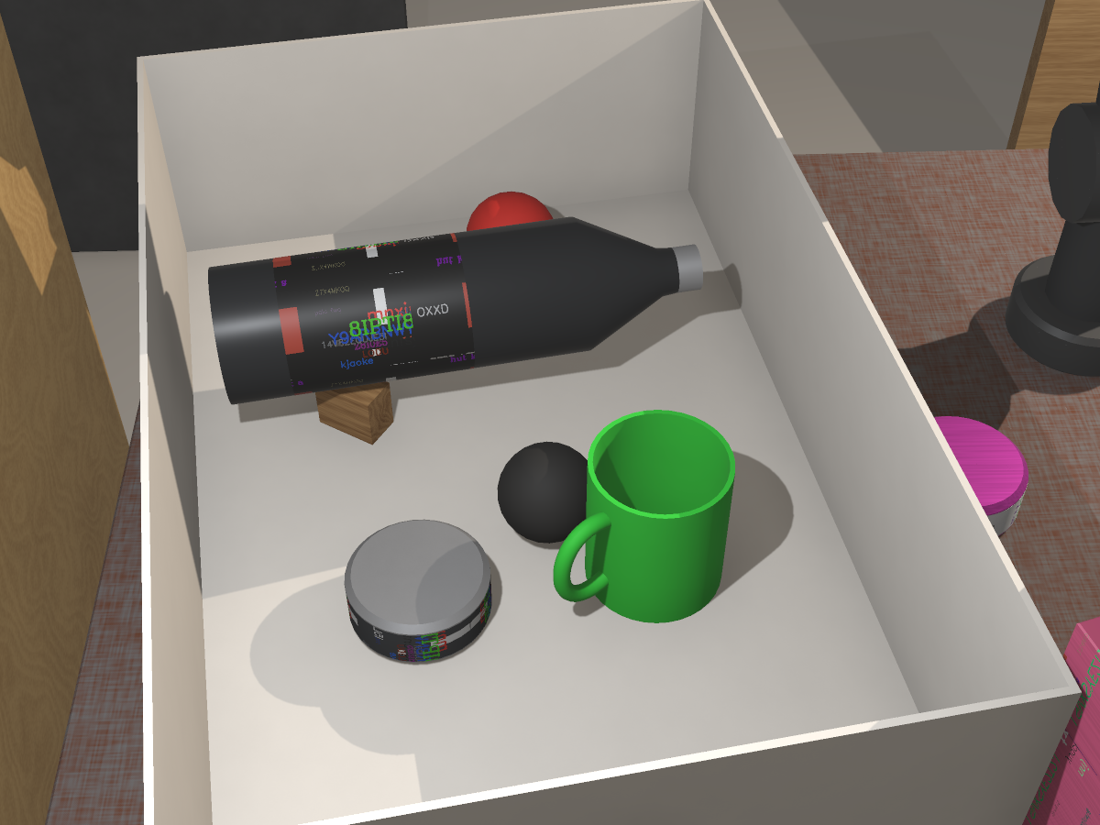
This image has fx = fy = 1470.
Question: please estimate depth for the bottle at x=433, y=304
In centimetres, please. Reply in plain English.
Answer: Roughly 90.5 cm.

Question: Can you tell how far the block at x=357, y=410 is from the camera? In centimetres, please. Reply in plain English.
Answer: 95.6 cm or so.

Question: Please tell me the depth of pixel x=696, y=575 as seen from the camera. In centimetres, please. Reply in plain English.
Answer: It's about 84.9 cm away.

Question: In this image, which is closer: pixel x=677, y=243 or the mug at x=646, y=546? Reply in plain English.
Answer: the mug at x=646, y=546

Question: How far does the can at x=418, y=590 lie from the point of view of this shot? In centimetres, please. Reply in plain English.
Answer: Close to 84.5 cm.

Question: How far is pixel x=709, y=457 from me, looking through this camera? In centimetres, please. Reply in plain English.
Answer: About 86.6 cm.

